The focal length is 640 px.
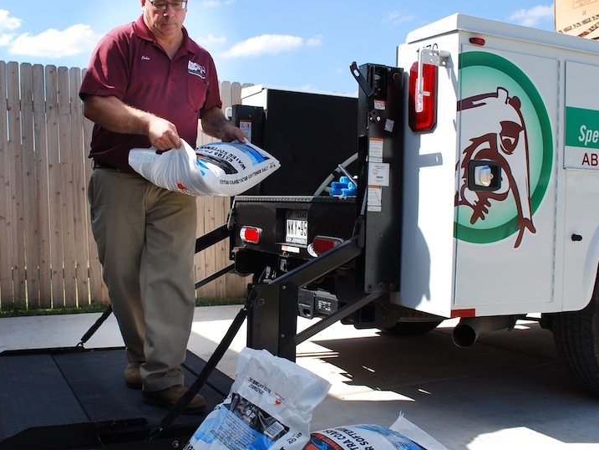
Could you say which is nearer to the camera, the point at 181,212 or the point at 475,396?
the point at 181,212

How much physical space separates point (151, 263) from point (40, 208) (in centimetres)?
343

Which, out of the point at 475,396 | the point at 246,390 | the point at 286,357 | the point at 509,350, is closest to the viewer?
the point at 246,390

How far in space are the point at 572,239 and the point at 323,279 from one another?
1.37 m

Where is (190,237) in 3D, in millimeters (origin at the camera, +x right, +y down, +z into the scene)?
(-557, 61, 3266)

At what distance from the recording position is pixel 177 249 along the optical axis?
3186mm

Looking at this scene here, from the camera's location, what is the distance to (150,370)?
3.12 m

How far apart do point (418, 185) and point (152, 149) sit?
1.30 m

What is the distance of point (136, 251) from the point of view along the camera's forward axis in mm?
3235

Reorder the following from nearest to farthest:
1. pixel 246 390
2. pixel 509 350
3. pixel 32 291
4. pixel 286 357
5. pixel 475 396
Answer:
pixel 246 390, pixel 286 357, pixel 475 396, pixel 509 350, pixel 32 291

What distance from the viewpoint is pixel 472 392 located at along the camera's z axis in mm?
3920

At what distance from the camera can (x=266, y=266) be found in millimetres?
4544

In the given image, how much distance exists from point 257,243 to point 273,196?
397 mm

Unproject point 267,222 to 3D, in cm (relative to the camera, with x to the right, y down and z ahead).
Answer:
(-20, -2, 411)

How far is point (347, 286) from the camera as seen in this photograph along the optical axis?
3.43 meters

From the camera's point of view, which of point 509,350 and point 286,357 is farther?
point 509,350

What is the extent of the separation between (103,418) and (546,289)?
7.39 feet

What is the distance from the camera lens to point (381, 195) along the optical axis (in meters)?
3.23

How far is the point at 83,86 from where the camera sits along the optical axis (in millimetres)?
2999

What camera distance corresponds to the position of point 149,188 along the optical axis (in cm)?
321

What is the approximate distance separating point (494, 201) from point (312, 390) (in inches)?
63.6

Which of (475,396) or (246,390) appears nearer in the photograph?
(246,390)

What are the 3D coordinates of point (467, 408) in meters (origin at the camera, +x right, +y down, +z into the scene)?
(0.92, 1.01, 3.61)
